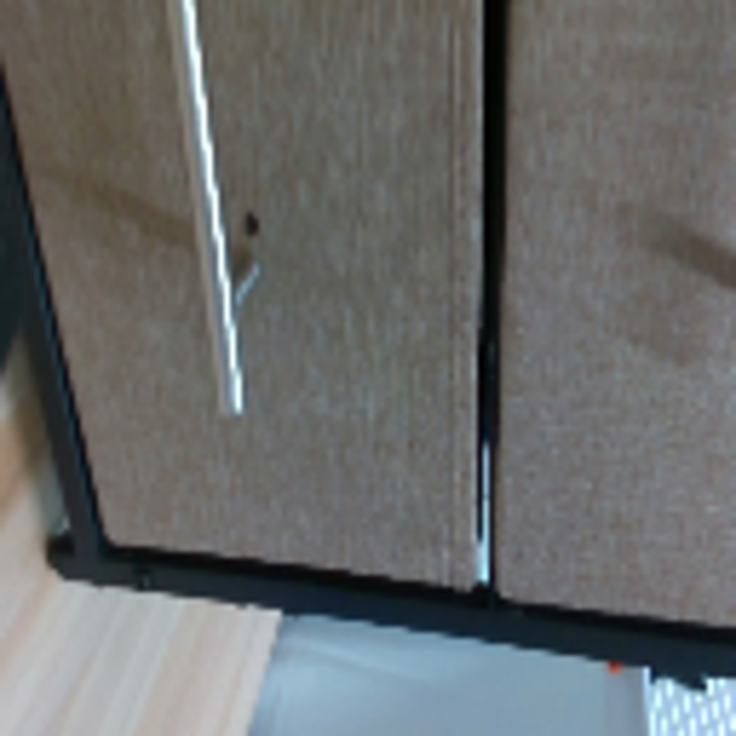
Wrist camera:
I'd like the distance from the camera to the point at (x=514, y=273). Answer in millimetres.
276 mm.

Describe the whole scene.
Two brown, textured panels, like cabinet doors, sit side by side in a black frame with a narrow gap between them. A shiny silver bar handle is mounted on the left panel. Below the frame are a pale wood-look surface, a smooth grey area and a bit of white patterned material at the lower right.

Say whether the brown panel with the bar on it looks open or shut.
Shut, or nearly so

What depth does the camera see the point at (x=474, y=313) at? Answer in millimetres.
287 mm.

What depth would a depth sensor at the camera report for the silver bar handle @ (x=209, y=204)? Answer in millimetres.
277 mm.

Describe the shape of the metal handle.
It is a long, thin, straight bar.

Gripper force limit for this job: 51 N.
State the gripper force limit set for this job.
The gripper force limit is 51 N.

In this picture, how far from the camera is the point at (x=43, y=152)? Answer in millimetres.
300 mm.

